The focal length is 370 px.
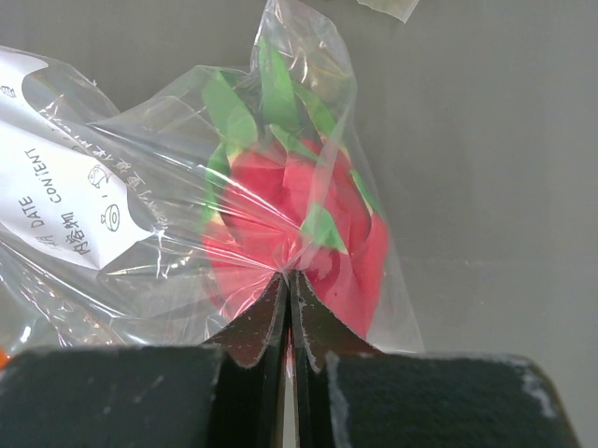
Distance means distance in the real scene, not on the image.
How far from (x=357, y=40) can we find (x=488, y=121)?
98mm

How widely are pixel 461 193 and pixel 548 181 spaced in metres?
0.050

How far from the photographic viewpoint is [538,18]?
21.7 cm

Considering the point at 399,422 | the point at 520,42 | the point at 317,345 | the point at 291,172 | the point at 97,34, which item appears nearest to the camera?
the point at 399,422

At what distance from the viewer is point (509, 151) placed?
0.223 metres

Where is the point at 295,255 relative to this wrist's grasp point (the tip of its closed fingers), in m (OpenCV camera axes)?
(0.002, -0.009, 0.003)

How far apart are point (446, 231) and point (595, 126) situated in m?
0.104

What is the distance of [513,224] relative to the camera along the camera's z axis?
0.225 meters

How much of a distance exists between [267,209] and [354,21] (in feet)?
0.507

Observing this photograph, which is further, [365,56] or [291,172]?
[365,56]

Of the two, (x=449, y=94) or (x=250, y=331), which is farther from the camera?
(x=449, y=94)

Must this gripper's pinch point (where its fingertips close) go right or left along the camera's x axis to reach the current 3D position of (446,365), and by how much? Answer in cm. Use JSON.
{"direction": "right", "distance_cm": 1.7}

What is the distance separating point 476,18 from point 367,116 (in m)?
0.088

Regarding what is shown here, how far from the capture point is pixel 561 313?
22.2 centimetres

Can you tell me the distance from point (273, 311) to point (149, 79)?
0.232 meters

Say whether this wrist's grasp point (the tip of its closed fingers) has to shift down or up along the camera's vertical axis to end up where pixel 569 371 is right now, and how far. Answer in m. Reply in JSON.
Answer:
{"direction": "down", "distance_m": 0.069}

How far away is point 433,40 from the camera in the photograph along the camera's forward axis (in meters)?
0.228

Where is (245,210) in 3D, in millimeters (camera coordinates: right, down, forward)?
(-24, -8, 166)

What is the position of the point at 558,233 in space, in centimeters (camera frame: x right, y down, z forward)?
(15.8, 0.4, 22.0)

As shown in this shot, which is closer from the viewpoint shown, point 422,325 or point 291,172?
point 291,172

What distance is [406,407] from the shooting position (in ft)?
0.102

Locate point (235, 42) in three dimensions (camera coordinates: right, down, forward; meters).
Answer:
(-0.044, -0.128, 0.252)

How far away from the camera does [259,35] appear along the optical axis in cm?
24.4

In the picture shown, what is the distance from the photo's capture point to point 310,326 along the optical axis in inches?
3.68

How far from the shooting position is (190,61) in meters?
0.259

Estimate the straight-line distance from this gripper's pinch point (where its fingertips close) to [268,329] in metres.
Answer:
0.059

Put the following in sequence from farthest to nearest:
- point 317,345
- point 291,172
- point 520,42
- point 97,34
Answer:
1. point 97,34
2. point 520,42
3. point 291,172
4. point 317,345
